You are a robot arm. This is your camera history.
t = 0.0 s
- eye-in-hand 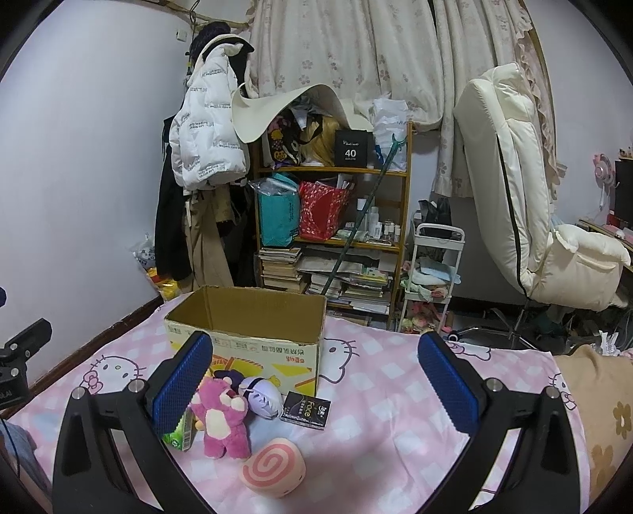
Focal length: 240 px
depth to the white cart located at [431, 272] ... 921 mm
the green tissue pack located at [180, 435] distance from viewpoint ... 225 mm
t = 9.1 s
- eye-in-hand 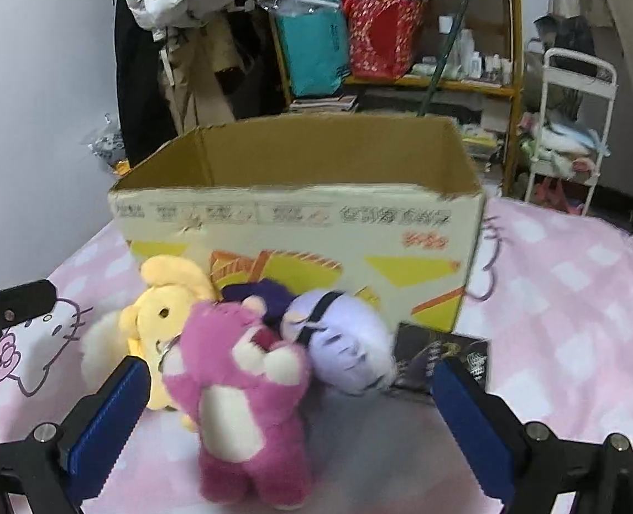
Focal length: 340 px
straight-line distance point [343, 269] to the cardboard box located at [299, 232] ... 35 mm
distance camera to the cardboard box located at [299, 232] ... 189 mm
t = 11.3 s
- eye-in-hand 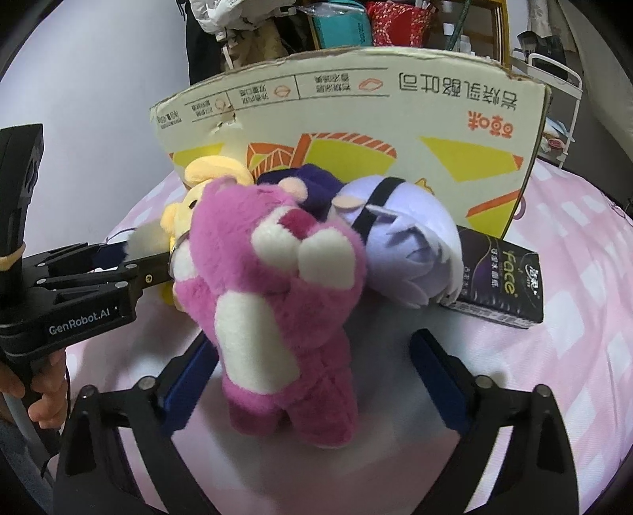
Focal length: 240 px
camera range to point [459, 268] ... 84 mm
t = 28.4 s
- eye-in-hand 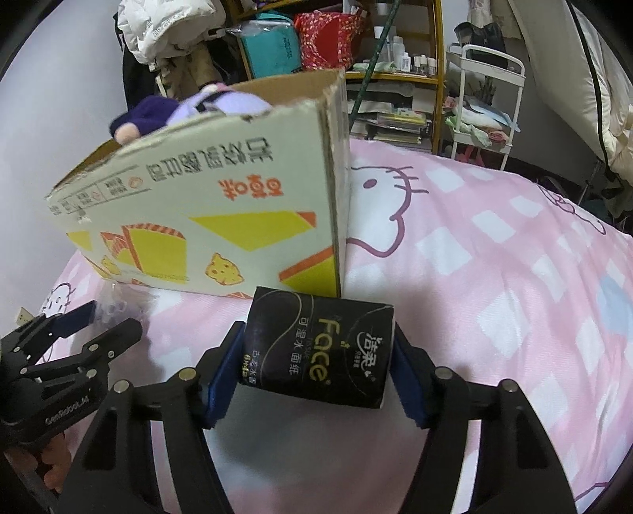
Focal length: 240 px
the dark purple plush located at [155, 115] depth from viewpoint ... 80 mm
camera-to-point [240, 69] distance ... 770 mm
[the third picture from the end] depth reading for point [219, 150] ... 322 mm
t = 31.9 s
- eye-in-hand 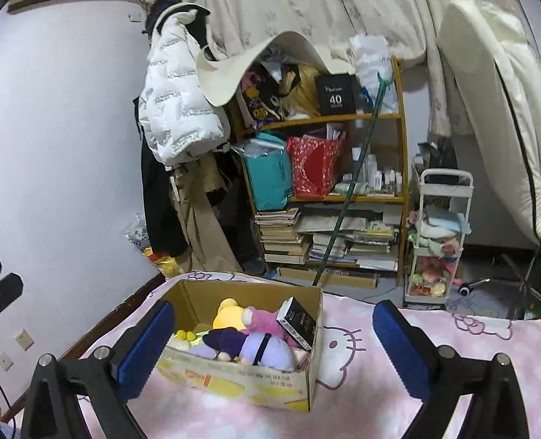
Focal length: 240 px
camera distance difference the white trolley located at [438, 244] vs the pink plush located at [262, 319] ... 389 mm
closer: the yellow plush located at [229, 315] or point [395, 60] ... the yellow plush located at [229, 315]
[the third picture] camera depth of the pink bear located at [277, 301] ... 77 mm
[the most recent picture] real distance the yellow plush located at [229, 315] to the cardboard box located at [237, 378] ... 117 mm
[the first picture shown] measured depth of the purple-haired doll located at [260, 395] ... 268 mm
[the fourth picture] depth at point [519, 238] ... 153 mm
